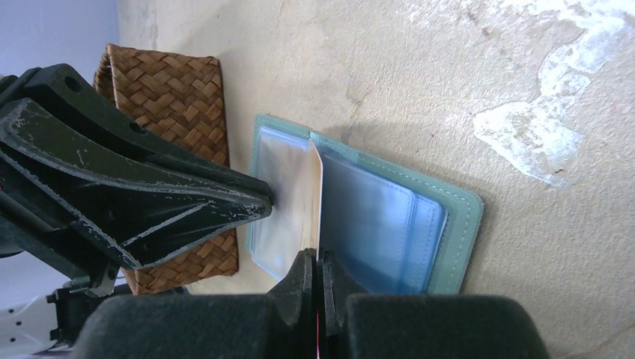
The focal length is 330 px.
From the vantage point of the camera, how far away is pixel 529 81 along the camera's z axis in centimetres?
9.6

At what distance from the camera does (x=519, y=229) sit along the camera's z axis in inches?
4.05

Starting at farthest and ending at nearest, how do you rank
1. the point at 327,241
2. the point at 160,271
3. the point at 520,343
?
the point at 160,271
the point at 327,241
the point at 520,343

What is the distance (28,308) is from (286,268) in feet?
1.38

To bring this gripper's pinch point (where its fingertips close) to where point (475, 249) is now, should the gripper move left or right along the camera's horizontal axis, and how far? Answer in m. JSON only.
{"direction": "right", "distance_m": 0.056}

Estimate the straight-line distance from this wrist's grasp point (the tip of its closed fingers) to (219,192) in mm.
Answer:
67

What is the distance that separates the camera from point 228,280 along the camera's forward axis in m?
0.31

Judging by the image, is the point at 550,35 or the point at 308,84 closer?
the point at 550,35

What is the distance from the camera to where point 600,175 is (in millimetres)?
86

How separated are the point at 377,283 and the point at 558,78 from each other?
10.1 centimetres

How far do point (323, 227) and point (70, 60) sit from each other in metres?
0.71

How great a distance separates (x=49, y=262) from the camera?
6.01 inches

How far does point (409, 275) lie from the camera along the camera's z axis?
5.18 inches

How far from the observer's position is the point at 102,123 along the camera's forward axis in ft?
0.51

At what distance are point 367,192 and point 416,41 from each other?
0.06 m

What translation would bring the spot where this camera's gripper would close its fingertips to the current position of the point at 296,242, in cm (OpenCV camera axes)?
(-1.3, -0.2, 4.0)

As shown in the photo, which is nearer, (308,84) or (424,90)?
(424,90)

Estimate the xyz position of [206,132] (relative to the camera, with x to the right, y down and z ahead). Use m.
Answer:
(-0.092, -0.040, 0.255)

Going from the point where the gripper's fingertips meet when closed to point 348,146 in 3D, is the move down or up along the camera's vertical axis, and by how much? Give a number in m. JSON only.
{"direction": "up", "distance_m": 0.053}

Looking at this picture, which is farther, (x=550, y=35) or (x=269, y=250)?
(x=269, y=250)

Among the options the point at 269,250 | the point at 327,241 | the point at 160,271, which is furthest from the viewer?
the point at 160,271

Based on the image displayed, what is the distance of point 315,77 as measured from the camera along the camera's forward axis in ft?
0.57

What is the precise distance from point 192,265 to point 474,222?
0.714 feet

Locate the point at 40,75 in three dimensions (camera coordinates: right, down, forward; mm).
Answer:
(-126, -48, 143)

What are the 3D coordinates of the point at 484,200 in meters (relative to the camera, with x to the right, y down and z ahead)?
(0.055, 0.006, 0.110)

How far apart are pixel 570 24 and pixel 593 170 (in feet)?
0.13

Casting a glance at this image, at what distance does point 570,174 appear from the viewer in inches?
3.57
